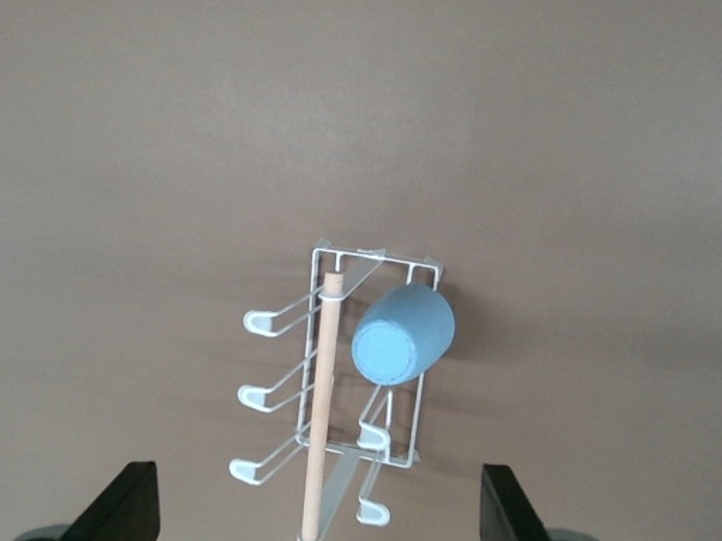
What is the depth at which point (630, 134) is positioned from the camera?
502 millimetres

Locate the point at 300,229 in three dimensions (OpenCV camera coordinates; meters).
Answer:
(-0.066, -0.044, 0.591)

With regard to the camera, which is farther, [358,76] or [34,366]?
[34,366]

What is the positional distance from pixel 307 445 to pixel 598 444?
313mm

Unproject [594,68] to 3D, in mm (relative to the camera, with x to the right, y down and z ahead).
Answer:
(210, -182, 500)

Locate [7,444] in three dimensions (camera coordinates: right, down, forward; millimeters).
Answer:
(-495, 243, 744)

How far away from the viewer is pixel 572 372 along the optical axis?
55.2 cm

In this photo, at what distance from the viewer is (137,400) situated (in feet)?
2.23

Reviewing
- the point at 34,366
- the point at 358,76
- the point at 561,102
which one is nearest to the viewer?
the point at 561,102

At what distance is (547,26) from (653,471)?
447 millimetres

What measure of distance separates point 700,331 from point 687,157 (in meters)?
0.16

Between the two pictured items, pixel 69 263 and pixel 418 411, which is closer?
pixel 418 411

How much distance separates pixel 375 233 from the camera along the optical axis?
573mm

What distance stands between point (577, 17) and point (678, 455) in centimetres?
43.2

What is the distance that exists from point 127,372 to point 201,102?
0.34 m

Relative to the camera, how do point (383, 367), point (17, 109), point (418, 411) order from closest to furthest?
point (383, 367) → point (418, 411) → point (17, 109)

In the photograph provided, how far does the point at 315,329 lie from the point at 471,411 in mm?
191

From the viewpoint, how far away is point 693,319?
0.52 metres

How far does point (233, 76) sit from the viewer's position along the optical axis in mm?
578

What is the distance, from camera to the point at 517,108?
52.1 centimetres

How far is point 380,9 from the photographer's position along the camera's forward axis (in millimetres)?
533

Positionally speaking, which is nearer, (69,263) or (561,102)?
(561,102)

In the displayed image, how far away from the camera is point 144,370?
2.198ft
